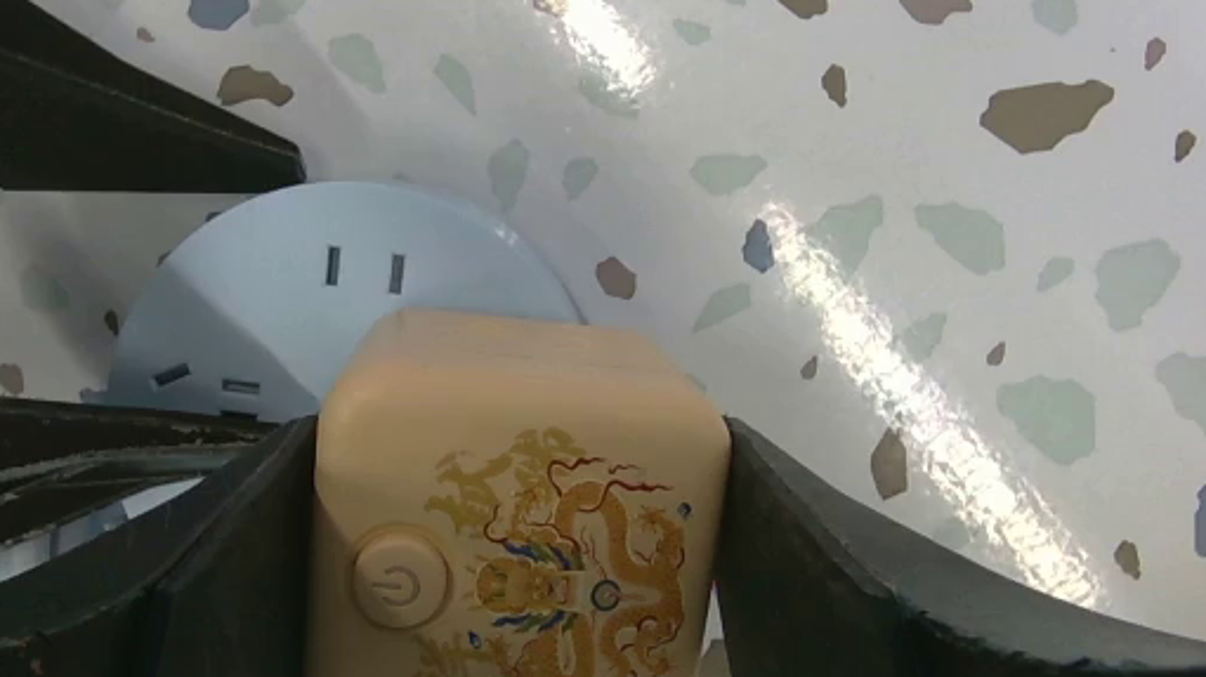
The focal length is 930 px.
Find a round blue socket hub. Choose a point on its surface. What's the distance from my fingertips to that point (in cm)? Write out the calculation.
Where the fingertips would meet: at (514, 442), depth ≈ 14.9 cm
Round blue socket hub: at (251, 317), depth ≈ 18.9 cm
Forward = object depth − fingertip depth = 18.9 − 14.9 = 4.0 cm
Right of the fingertips ≈ -5.4 cm
Down from the fingertips ≈ -2.1 cm
Total distance = √(forward² + right² + down²) = √(4.0² + (-5.4)² + (-2.1)²) = 7.0 cm
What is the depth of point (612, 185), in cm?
20.8
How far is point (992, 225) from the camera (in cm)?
19.4
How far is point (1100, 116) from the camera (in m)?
0.189
